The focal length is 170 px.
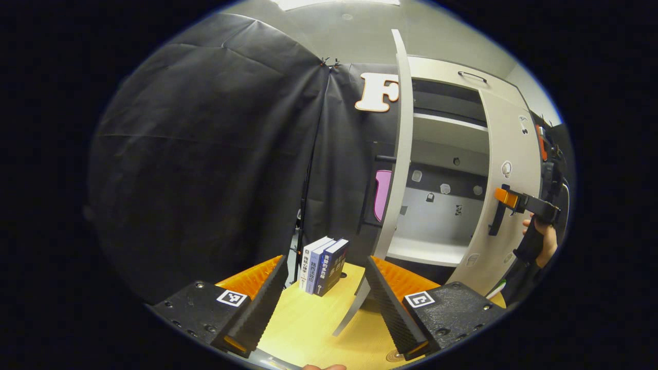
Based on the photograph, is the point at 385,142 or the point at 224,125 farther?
the point at 385,142

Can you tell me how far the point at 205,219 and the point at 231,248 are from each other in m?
0.172

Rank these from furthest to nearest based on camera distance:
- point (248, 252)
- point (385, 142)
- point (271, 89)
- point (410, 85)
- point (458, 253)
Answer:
point (385, 142), point (248, 252), point (271, 89), point (458, 253), point (410, 85)

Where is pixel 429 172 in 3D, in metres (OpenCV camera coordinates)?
(0.409, -0.067, 0.575)

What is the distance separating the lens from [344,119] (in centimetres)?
73.3

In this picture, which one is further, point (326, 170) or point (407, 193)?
point (326, 170)

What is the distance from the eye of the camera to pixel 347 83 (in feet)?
2.370

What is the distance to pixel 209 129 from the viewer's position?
33.7 cm

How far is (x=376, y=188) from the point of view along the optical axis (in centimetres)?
70.1

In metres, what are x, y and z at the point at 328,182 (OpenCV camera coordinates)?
(0.000, -0.025, 0.752)

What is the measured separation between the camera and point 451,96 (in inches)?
14.52

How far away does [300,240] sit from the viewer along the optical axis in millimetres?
790

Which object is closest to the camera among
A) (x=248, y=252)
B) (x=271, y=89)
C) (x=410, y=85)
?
(x=410, y=85)

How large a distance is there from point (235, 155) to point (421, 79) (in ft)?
2.129

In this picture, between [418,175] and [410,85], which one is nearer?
[410,85]

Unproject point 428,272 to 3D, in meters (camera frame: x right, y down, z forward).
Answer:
(0.427, 0.411, 0.518)

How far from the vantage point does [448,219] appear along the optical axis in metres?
0.527

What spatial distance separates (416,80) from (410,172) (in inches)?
16.15

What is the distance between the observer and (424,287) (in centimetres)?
7.3

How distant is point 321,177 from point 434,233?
57.0cm

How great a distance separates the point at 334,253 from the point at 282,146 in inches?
19.25

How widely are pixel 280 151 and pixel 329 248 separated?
44.5 centimetres

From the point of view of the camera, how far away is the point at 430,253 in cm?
37.2
